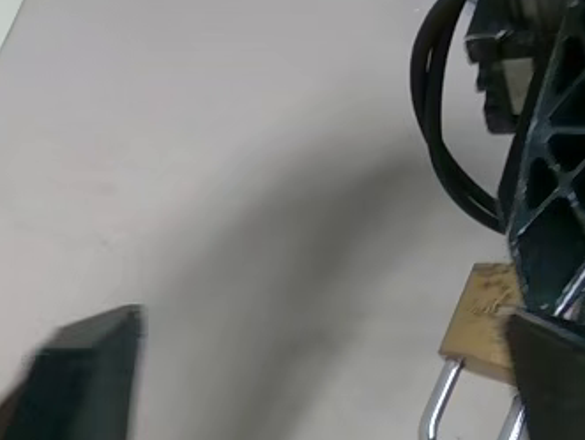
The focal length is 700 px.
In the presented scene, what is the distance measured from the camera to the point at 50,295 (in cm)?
26.7

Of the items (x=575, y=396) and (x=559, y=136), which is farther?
(x=559, y=136)

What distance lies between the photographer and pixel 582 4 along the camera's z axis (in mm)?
147

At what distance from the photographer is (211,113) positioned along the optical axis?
0.383 meters

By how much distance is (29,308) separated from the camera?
10.22 inches

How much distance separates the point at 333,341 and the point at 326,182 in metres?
0.103

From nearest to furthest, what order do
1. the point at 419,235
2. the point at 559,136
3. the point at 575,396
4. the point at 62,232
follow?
the point at 575,396 < the point at 559,136 < the point at 62,232 < the point at 419,235

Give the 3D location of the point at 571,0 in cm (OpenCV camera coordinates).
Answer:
(5.7, -4.5, 14.9)

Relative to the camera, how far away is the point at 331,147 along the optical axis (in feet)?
1.301

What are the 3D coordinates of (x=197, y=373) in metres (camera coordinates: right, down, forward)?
(-0.037, 0.059, 0.264)

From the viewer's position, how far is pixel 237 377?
26.9cm

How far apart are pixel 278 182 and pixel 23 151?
12.4 centimetres

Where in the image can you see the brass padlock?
(481, 324)

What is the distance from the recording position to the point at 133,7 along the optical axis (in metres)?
0.435

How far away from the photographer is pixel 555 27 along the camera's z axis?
15.1 cm

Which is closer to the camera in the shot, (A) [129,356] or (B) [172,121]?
(A) [129,356]

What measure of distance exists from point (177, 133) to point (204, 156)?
2.0 centimetres

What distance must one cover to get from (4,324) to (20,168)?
0.085m
